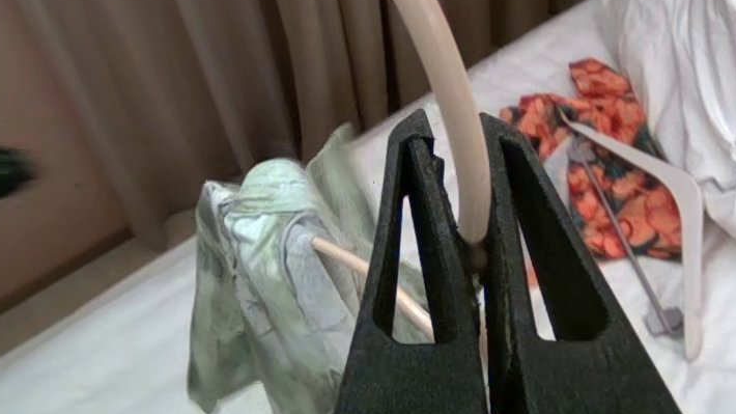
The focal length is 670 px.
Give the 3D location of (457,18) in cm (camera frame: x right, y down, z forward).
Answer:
(27.1, -56.8, 195.8)

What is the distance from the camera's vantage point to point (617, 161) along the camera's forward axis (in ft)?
3.466

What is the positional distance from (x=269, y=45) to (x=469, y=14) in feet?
2.012

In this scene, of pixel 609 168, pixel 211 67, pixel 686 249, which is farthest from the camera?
pixel 211 67

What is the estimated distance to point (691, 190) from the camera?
94.5 cm

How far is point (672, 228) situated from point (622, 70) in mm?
343

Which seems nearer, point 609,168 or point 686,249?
point 686,249

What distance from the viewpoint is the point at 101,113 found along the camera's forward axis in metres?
1.778

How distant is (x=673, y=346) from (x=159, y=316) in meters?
0.746

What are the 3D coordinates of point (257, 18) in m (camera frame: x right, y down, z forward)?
(-0.309, -0.532, 1.863)

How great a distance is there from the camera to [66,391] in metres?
0.979

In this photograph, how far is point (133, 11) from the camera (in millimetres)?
1705

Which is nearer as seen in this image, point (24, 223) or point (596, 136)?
point (596, 136)

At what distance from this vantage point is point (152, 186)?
2023 millimetres

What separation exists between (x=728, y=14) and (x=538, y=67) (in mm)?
419

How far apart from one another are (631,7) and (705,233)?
45.4 centimetres

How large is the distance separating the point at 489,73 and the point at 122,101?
1070 millimetres

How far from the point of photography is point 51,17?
5.090ft

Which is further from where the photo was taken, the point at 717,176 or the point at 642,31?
the point at 642,31

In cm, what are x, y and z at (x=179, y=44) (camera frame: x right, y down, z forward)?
(-51.5, -44.8, 183.3)

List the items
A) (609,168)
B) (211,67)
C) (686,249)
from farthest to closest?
(211,67)
(609,168)
(686,249)

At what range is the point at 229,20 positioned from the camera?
186.1cm

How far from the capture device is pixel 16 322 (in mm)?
1919
